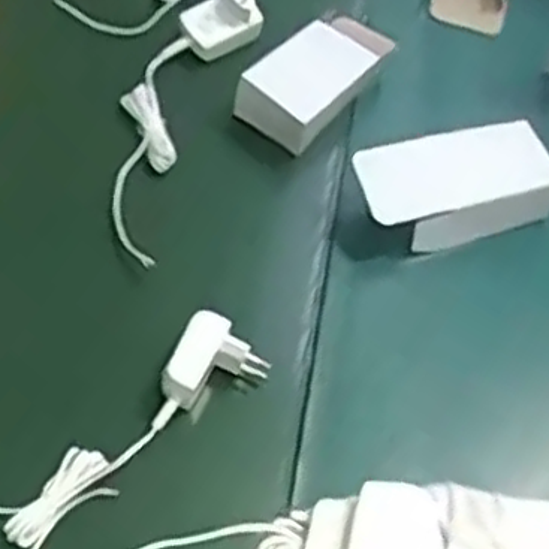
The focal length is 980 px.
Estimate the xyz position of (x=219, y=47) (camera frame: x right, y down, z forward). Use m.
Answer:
(-0.045, -0.181, 0.811)

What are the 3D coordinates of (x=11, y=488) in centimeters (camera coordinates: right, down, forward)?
(-20.1, 16.3, 73.3)

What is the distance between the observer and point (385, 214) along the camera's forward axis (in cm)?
72.0

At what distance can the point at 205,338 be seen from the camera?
2.120 ft

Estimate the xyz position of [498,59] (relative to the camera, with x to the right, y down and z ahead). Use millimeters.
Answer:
(195, -186, 887)

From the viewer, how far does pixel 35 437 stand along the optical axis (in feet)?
2.412

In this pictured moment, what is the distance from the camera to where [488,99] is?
886mm

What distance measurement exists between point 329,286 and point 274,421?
0.107 meters

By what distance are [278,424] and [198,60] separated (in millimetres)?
311

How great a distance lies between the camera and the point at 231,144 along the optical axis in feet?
2.573

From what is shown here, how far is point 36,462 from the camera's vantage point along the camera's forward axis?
2.408 feet

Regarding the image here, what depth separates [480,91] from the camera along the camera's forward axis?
88.6 centimetres

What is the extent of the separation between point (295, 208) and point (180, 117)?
0.129 metres

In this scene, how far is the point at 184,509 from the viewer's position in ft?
2.294

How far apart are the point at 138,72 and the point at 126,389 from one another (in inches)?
10.12

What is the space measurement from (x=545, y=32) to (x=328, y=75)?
0.233 metres

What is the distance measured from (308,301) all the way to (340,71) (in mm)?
178

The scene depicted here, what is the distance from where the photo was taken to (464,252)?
75.7 centimetres
